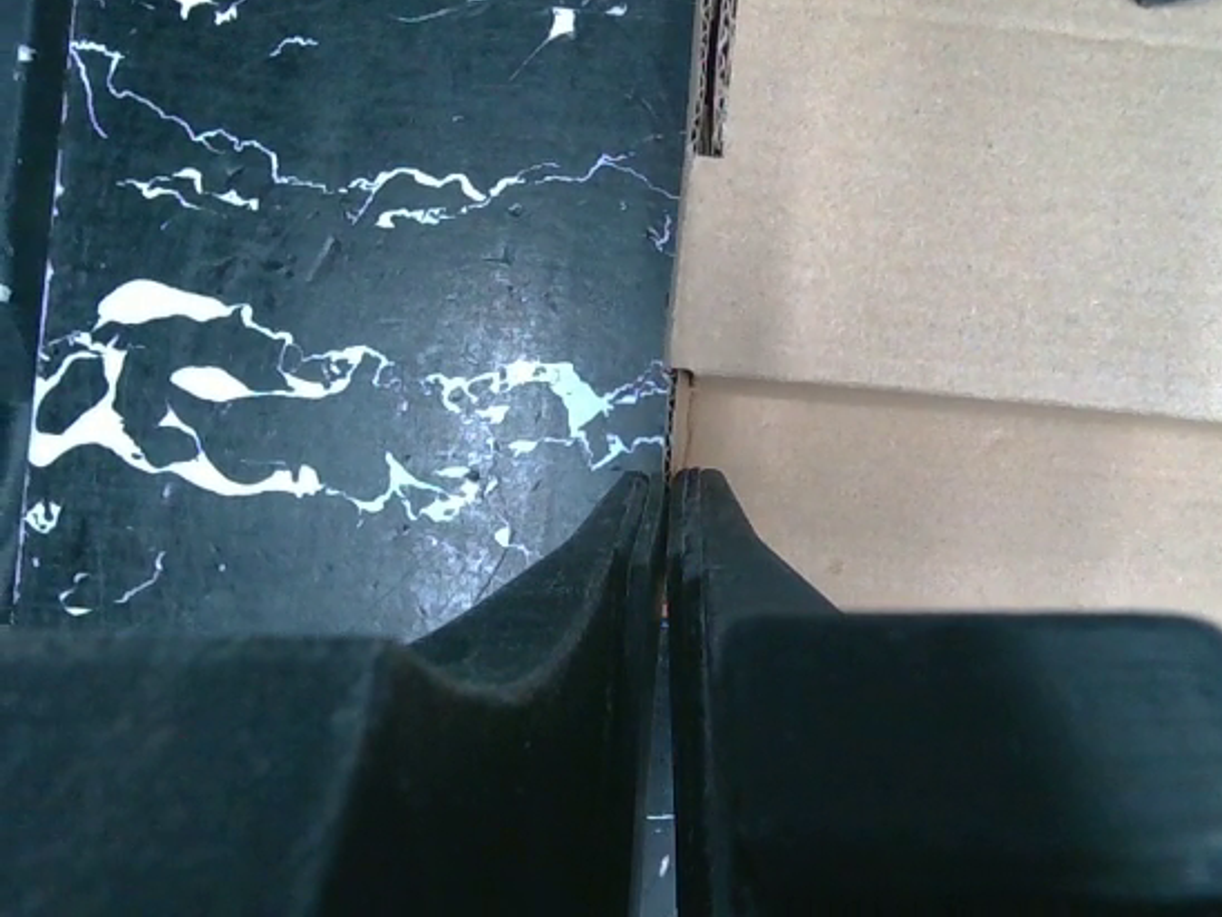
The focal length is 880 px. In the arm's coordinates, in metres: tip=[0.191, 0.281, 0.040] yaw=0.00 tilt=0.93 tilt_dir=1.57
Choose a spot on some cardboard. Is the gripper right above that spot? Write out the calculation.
Cardboard: pixel (1009, 186)
Where the gripper would land: (669, 484)
Offset right in the image ≈ 0.049 m
Offset up in the image ≈ 0.043 m
Image right, in the arm's axes = (cos(yaw), sin(yaw)) = (cos(0.00), sin(0.00)) = (1.000, 0.000)
Image up, in the arm's axes = (-sin(yaw), cos(yaw)) = (0.000, 1.000)
Move = offset right · image right + offset up · image up = 0.049 · (1.000, 0.000) + 0.043 · (0.000, 1.000) = (0.049, 0.043) m
Goal = tip + move = (0.191, 0.281) + (0.049, 0.043) = (0.240, 0.324) m
Length of the move = √(0.049² + 0.043²) = 0.065 m
Lined up (within 0.02 m)? 0.065 ≥ 0.02, so no
